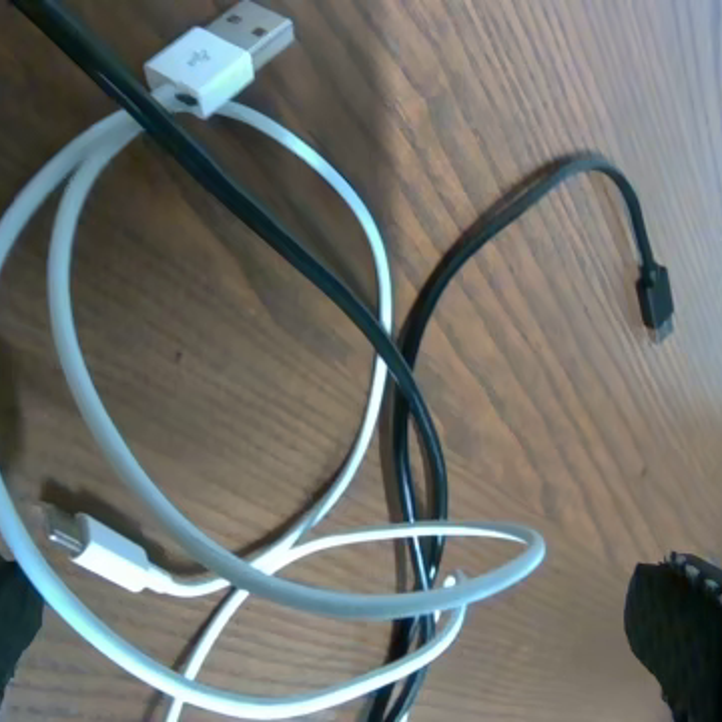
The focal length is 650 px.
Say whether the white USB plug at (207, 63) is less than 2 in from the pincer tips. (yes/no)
No
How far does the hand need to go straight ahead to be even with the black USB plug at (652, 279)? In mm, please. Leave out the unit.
198
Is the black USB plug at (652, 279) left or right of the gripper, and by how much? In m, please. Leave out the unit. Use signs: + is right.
0.136
